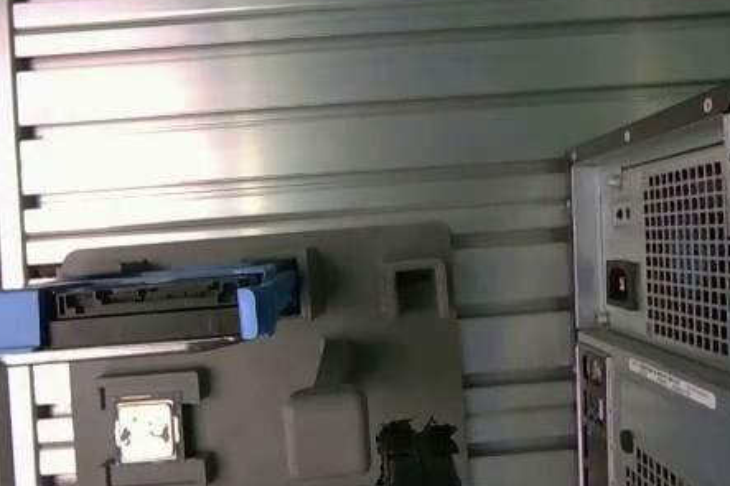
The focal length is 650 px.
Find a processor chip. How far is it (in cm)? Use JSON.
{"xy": [147, 422], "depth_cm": 34.9}
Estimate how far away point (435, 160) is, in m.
0.376
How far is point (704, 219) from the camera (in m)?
0.259
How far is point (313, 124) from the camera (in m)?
0.375
